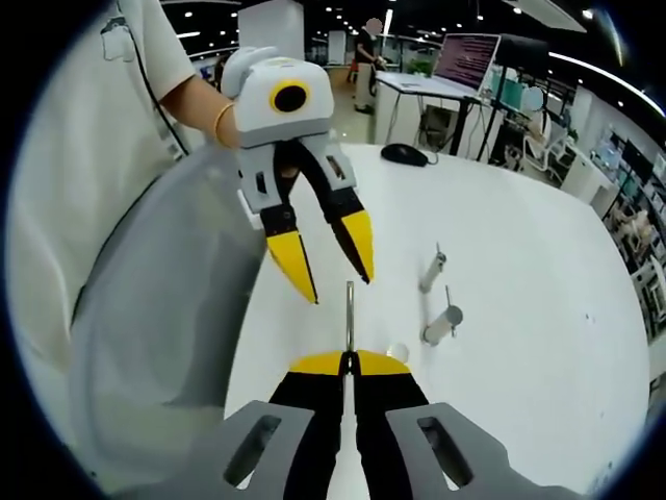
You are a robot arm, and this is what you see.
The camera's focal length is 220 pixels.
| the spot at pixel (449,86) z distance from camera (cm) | 51 |
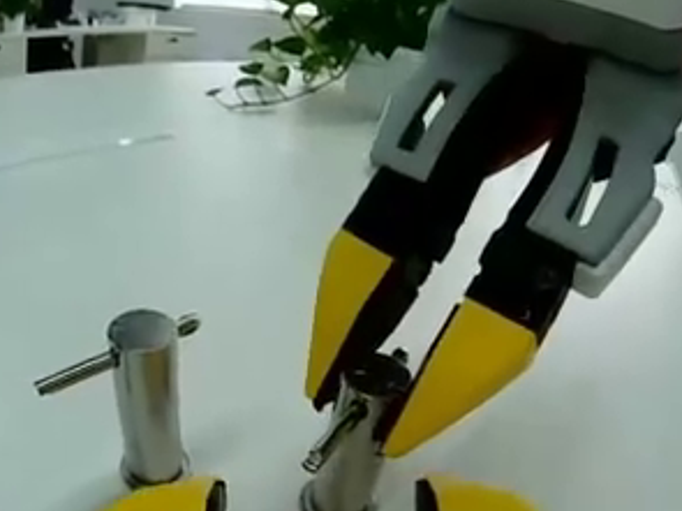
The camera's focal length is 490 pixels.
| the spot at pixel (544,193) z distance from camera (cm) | 12 |
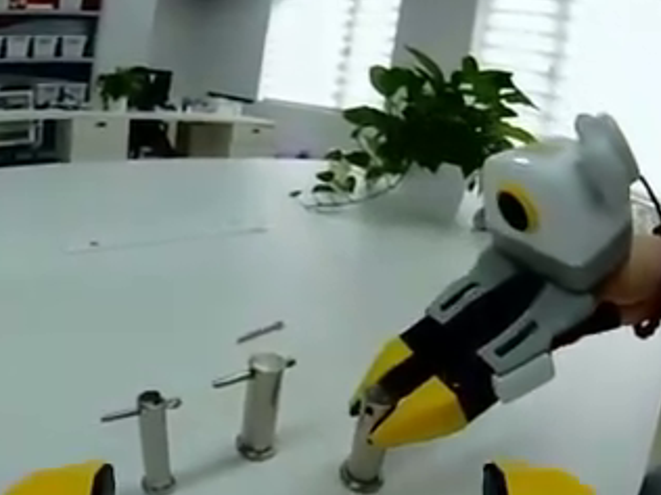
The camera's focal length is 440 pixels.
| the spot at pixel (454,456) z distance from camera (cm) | 27 |
